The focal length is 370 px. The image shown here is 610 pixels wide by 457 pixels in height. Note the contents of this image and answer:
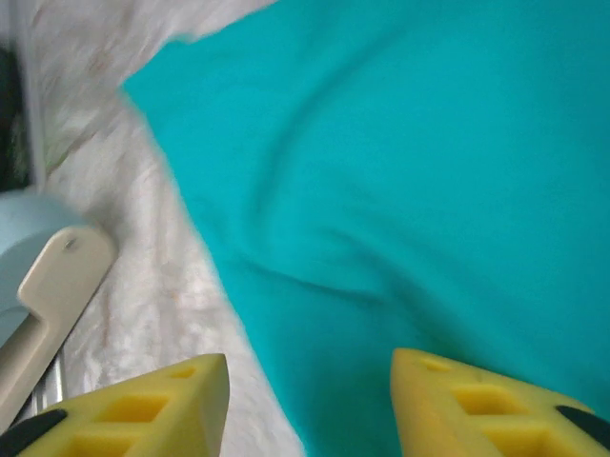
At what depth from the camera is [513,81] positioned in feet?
0.402

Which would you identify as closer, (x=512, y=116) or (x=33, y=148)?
(x=512, y=116)

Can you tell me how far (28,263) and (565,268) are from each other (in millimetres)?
195

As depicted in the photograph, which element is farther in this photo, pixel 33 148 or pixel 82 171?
pixel 33 148

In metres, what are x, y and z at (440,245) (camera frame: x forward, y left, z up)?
(0.119, -0.043, -0.005)

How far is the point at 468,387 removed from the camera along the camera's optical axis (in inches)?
2.81

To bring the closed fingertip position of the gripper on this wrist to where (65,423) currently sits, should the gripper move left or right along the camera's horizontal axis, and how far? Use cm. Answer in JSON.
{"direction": "left", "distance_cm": 4.1}

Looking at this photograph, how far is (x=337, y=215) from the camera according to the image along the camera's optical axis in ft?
0.449

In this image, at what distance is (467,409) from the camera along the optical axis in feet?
0.238

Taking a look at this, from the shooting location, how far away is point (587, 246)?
0.104 m

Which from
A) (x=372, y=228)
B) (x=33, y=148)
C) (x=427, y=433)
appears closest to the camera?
(x=427, y=433)

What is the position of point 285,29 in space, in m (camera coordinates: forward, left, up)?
(0.165, 0.009, 0.089)

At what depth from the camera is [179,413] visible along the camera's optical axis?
0.209 ft

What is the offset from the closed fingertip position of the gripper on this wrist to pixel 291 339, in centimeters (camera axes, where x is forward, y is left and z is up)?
(4.1, 0.7, -0.4)

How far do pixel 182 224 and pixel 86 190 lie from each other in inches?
2.90

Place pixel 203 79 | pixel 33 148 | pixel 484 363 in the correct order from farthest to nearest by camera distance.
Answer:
pixel 33 148
pixel 203 79
pixel 484 363

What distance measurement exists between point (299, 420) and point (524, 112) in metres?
0.126

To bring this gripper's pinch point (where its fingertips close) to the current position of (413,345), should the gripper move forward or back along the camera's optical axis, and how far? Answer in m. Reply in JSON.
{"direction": "forward", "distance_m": 0.027}

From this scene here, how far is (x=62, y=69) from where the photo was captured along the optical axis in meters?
0.239

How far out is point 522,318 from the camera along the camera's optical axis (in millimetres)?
108

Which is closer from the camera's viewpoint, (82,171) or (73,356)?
(73,356)

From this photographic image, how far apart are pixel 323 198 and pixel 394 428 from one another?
81 millimetres

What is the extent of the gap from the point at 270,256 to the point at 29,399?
0.152m

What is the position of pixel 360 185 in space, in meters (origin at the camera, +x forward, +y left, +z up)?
(0.135, -0.020, 0.016)

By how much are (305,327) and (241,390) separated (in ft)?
0.122

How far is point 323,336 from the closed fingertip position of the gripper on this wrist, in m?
0.038

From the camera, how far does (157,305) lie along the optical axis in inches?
6.57
